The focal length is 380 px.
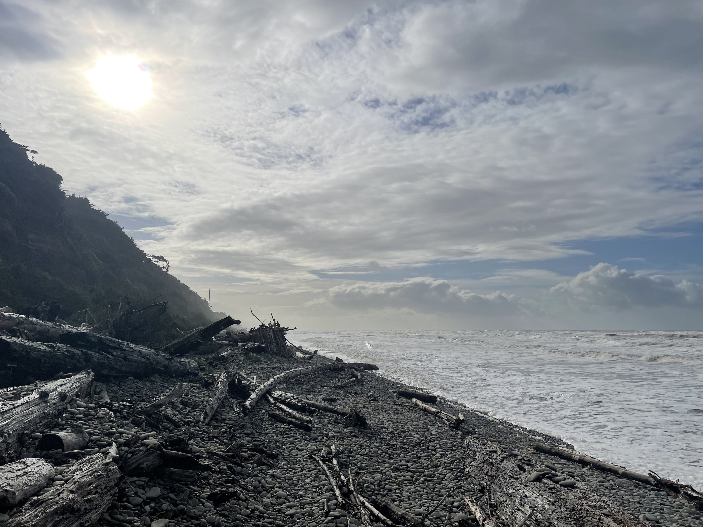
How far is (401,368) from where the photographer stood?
23.8 meters

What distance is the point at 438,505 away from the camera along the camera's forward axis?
6266mm

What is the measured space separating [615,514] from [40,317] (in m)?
19.5

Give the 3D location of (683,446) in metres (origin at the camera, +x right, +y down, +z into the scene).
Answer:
(8.67, 4.78, 9.90)

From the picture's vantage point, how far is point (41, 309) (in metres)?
15.7

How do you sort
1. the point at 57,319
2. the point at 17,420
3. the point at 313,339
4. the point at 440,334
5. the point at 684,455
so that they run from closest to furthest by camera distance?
the point at 17,420, the point at 684,455, the point at 57,319, the point at 313,339, the point at 440,334

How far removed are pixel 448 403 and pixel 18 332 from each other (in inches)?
557

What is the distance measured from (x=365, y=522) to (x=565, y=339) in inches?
2230

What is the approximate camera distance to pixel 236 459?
712 centimetres

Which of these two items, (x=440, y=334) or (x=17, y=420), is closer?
(x=17, y=420)

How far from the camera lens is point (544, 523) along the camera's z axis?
522 cm

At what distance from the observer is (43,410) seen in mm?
6211

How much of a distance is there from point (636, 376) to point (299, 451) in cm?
2144

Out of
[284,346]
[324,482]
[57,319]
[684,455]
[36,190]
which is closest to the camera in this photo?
[324,482]

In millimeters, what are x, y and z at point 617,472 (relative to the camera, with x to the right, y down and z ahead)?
(5561, 4361, 7930)

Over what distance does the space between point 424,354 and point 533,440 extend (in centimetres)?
2281

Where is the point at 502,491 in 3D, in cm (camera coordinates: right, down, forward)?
(248, 374, 621)

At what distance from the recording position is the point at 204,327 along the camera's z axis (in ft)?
52.0

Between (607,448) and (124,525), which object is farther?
(607,448)

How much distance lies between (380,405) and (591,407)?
790 cm

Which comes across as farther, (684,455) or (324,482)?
(684,455)

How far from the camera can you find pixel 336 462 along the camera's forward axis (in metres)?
7.48

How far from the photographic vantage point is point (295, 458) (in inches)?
311
